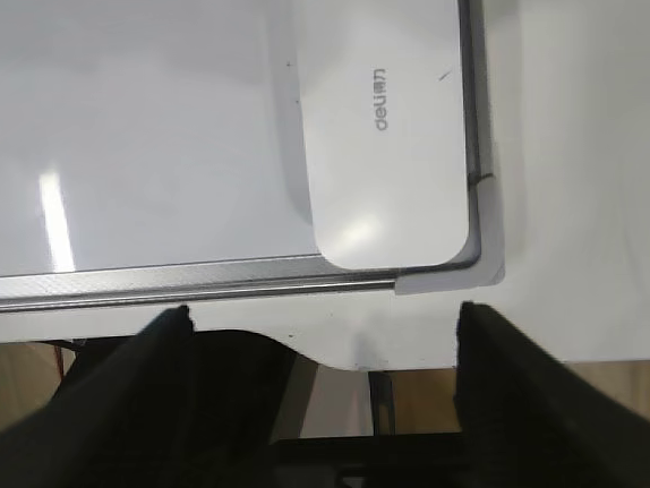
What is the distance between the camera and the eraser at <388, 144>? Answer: I'd say 0.211 meters.
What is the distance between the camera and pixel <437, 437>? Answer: I'd say 0.312 meters.
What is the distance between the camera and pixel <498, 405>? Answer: I'd say 0.099 meters.
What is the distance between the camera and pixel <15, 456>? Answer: I'd say 0.069 meters.
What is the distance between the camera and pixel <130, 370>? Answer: I'd say 0.091 meters.
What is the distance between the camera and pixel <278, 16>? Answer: I'd say 0.240 meters.
